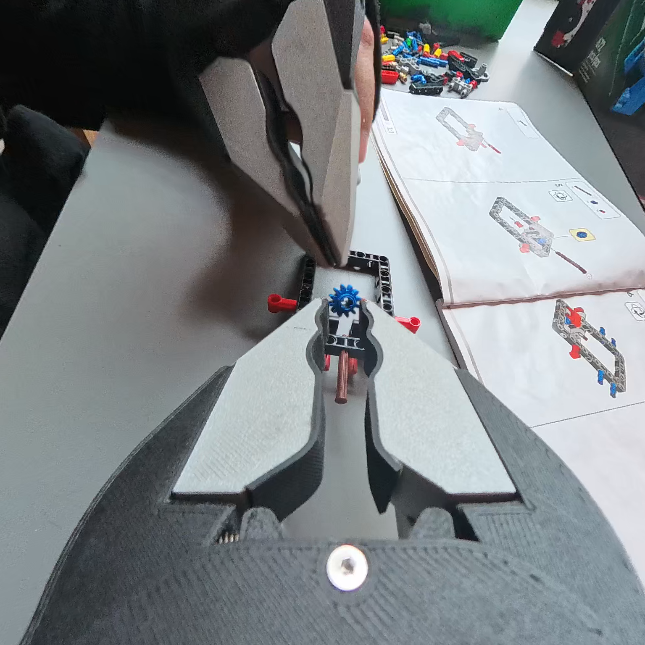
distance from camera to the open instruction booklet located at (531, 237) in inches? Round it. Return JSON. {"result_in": 10}
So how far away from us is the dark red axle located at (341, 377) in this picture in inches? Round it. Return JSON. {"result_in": 6}
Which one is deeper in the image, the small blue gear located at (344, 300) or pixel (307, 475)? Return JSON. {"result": "small blue gear located at (344, 300)"}
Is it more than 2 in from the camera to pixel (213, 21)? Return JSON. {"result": true}
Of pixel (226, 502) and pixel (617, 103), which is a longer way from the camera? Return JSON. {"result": "pixel (617, 103)"}
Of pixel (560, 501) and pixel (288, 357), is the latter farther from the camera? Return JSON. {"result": true}
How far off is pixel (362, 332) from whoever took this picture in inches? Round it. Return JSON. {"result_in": 5}
